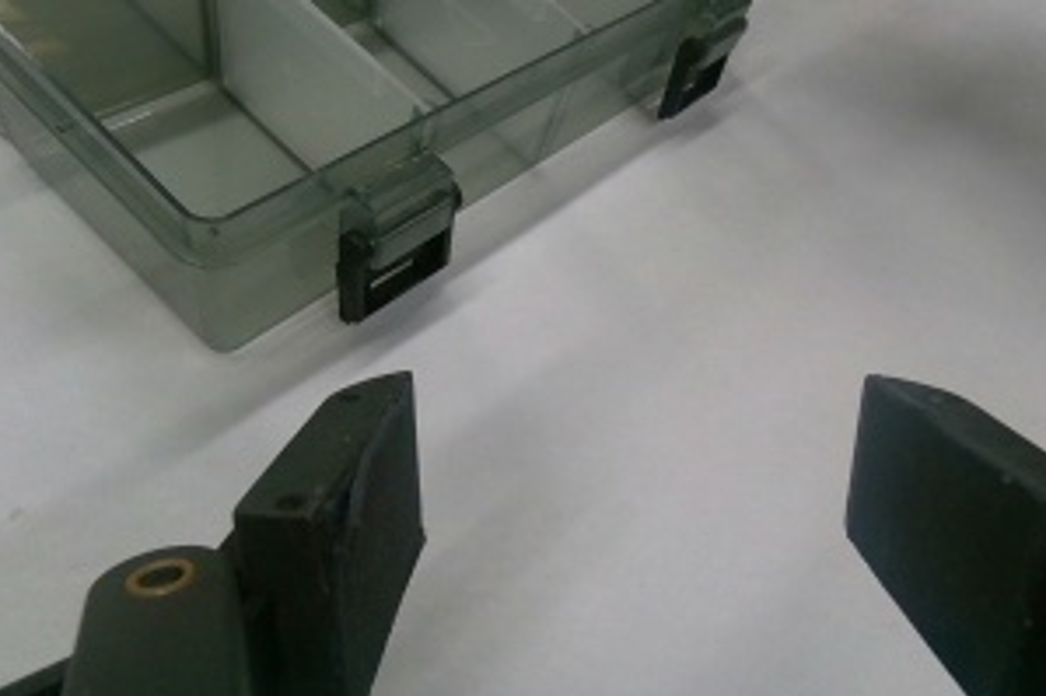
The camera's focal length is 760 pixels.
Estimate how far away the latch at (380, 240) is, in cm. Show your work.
Real span ≈ 2.9 cm
Edges: (336, 269), (460, 191)
Span in pixels = √((460 − 336)² + (269 − 191)²) = 146 px
Distance from the camera = focal length × real span ÷ span in pixels = 760 × 2.9 ÷ 146 = 15.1 cm
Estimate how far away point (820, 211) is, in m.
0.228
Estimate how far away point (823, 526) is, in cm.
17.6
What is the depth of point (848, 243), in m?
0.226
